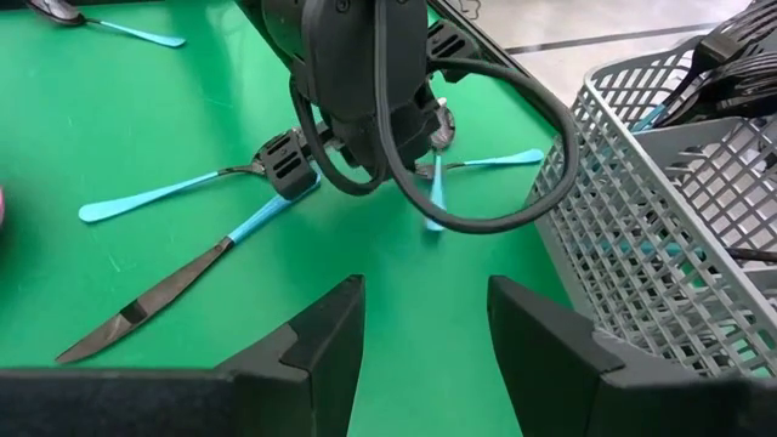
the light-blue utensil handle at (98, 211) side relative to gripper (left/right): Left
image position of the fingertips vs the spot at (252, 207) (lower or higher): Lower
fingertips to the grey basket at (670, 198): 7.0 inches
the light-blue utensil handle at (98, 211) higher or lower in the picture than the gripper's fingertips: Higher
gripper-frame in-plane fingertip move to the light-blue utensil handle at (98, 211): 10.0 inches to the left / 2.0 inches down
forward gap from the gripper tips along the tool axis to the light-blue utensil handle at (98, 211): 8.2 inches
